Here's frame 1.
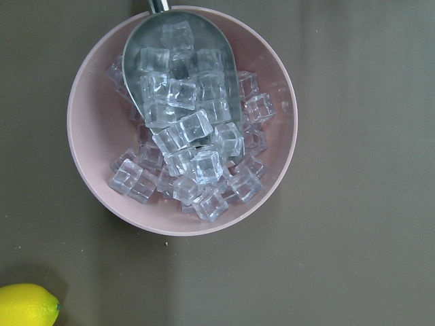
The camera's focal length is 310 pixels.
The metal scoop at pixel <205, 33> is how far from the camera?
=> 274mm
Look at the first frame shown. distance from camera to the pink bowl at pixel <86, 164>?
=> 282mm
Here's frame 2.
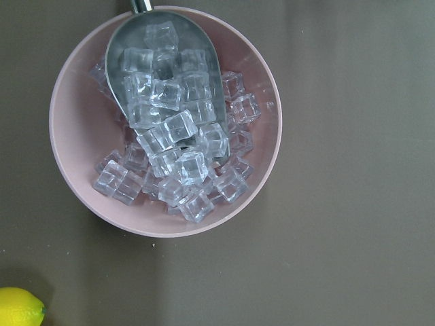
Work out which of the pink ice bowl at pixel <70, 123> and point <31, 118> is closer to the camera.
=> the pink ice bowl at pixel <70, 123>
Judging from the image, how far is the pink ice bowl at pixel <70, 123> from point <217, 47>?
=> 155mm
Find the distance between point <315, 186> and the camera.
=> 373mm
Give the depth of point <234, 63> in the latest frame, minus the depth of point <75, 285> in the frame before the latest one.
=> -57mm
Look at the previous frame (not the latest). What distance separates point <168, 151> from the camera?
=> 286mm
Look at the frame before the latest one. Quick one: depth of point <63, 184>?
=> 369mm
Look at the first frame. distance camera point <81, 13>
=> 370mm
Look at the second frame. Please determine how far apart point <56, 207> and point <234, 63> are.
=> 258mm
